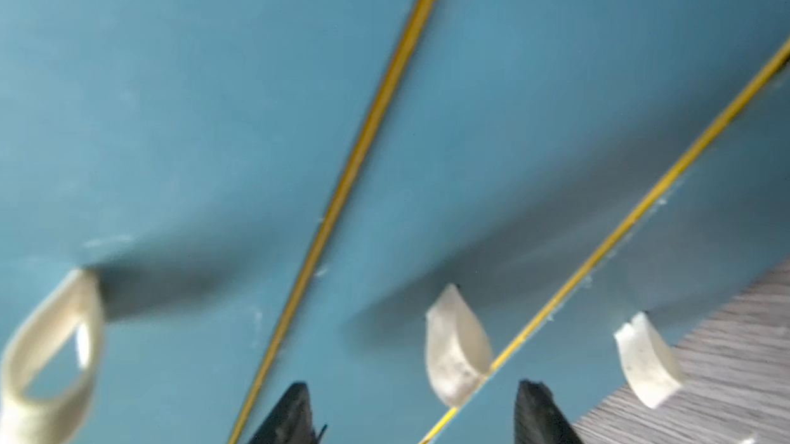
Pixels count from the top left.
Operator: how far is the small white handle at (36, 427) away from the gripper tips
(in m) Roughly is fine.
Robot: 0.07 metres.
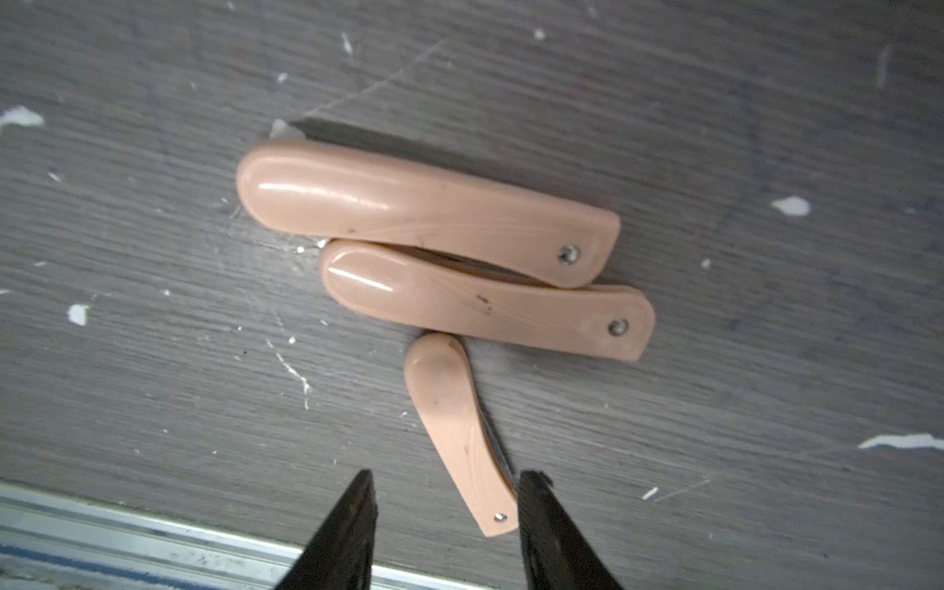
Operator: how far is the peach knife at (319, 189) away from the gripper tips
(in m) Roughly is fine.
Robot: 0.08 metres.
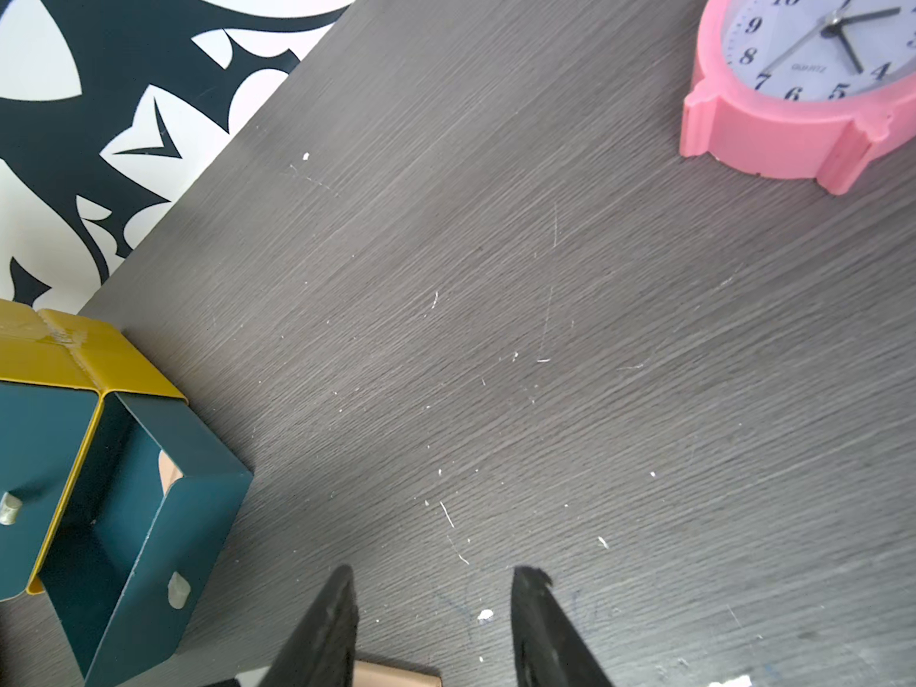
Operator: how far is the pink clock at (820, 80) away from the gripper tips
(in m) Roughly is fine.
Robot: 0.23 metres.
